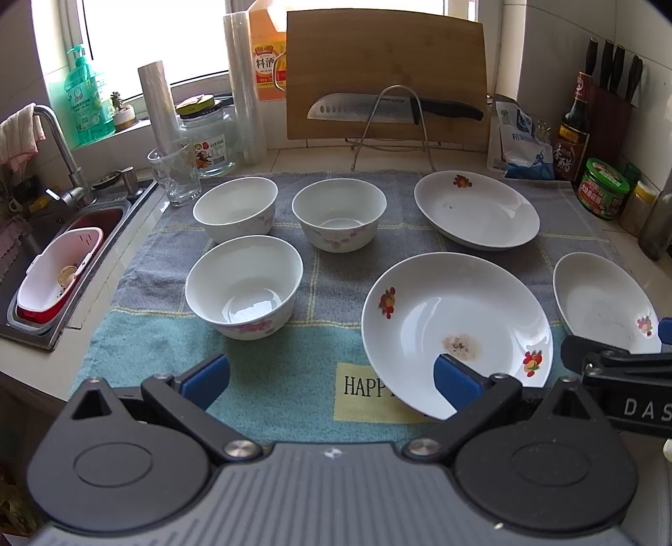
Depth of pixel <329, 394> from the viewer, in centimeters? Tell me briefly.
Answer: Pixel <329, 394> sits 25.0 cm from the camera.
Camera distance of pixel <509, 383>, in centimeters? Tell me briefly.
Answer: The estimated depth of pixel <509, 383> from the camera is 8.5 cm.
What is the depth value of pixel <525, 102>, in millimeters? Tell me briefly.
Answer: Pixel <525, 102> has a depth from the camera of 486 mm.
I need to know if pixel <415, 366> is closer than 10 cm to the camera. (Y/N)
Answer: N
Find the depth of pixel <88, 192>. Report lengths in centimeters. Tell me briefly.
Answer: In this image, the depth of pixel <88, 192> is roughly 54.1 cm.
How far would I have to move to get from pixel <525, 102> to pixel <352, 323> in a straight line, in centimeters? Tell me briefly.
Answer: The real-world distance between pixel <525, 102> and pixel <352, 323> is approximately 59.6 cm.
